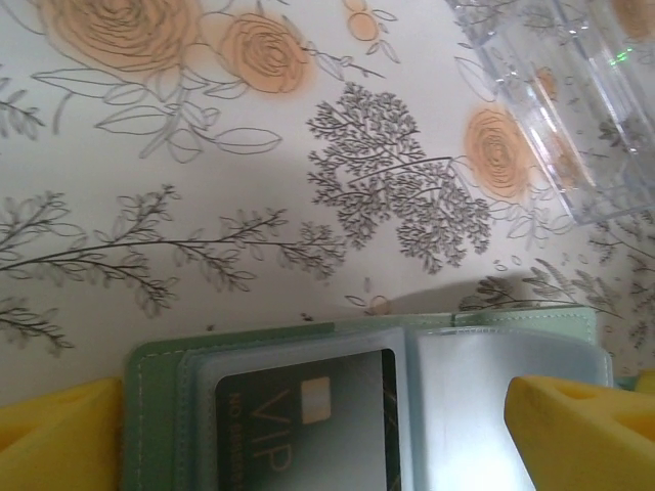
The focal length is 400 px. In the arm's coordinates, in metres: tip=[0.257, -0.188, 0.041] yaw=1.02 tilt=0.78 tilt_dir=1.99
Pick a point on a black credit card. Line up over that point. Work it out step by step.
Black credit card: pixel (308, 419)
Going straight down, the gripper lands at: (319, 385)
Offset right in the picture ≈ -0.003 m
Offset up in the picture ≈ -0.009 m
Picture right, in the arm's axes = (cos(yaw), sin(yaw)) = (cos(1.02), sin(1.02)) = (0.523, 0.852)
Picture up, in the arm's axes = (-sin(yaw), cos(yaw)) = (-0.852, 0.523)
Move = offset right × picture right + offset up × picture up = -0.003 × (0.523, 0.852) + (-0.009) × (-0.852, 0.523) = (0.006, -0.007) m
Target = tip + move = (0.257, -0.188) + (0.006, -0.007) = (0.263, -0.195) m
Distance to move = √(0.006² + (-0.007)²) = 0.009 m
Lined up before the move (within 0.02 m)? 0.009 < 0.02, so yes
